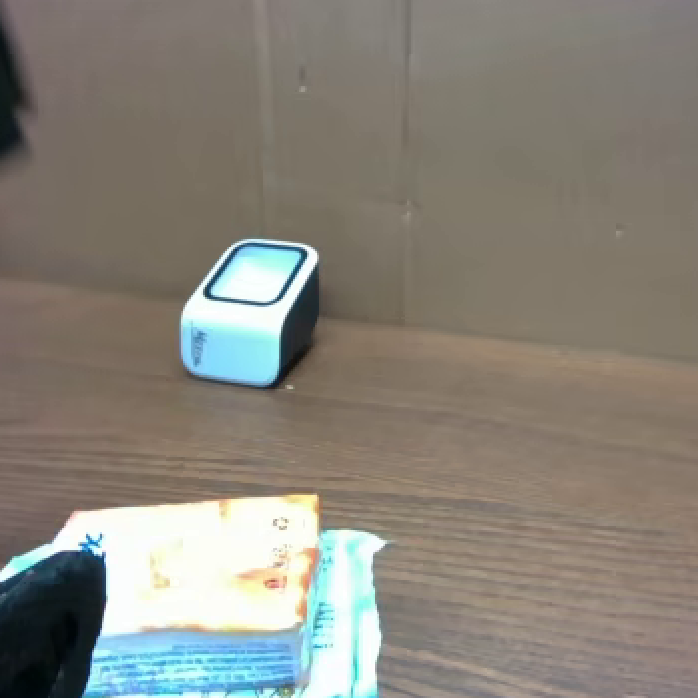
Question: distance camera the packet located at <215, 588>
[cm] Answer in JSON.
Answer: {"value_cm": 16}

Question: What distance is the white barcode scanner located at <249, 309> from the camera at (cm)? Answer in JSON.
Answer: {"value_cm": 52}

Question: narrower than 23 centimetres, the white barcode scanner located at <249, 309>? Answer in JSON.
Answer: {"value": true}

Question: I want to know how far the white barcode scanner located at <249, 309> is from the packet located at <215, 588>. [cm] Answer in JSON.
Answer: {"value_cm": 38}

